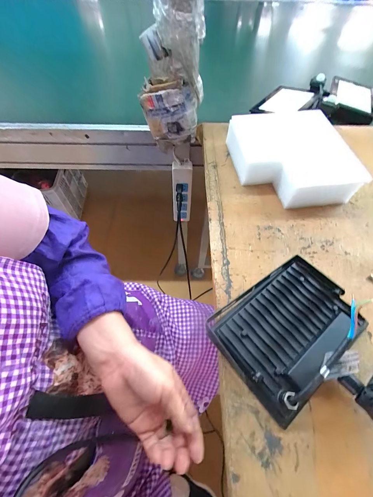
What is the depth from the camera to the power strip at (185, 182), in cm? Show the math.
Edge pixels: (183, 162), (182, 222)
Real size across the view: about 18.9 cm
Apparent size = sqrt((183 - 182)^2 + (222 - 162)^2) = 60 px
Focal length: about 220 px
Depth = focal length * real size / apparent size = 220 * 18.9 / 60 = 69.3 cm
